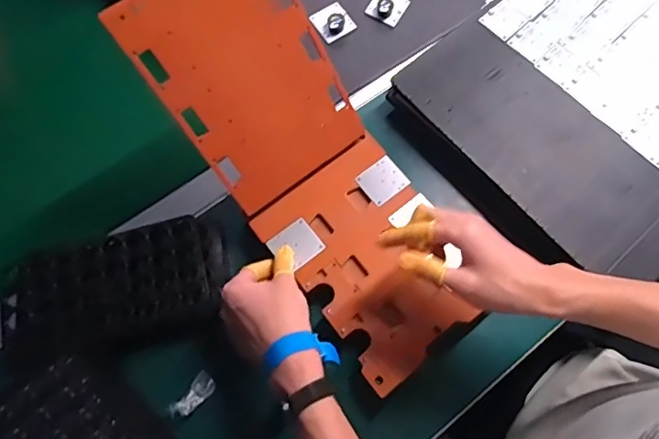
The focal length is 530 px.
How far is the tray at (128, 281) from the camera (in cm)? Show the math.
Opposite edges: (0, 316), (228, 264)
Actual span ≈ 24.3 cm
Apparent span = √((228 − 0)² + (316 − 264)²) = 234 px
Distance from the camera = focal length × actual span ÷ apparent span = 530 × 24.3 ÷ 234 = 55.0 cm
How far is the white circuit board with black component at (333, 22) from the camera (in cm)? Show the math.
Opposite edges: (323, 8), (342, 37)
Actual span ≈ 4.7 cm
Apparent span = √((342 − 323)² + (37 − 8)²) = 35 px
Distance from the camera = focal length × actual span ÷ apparent span = 530 × 4.7 ÷ 35 = 71.2 cm
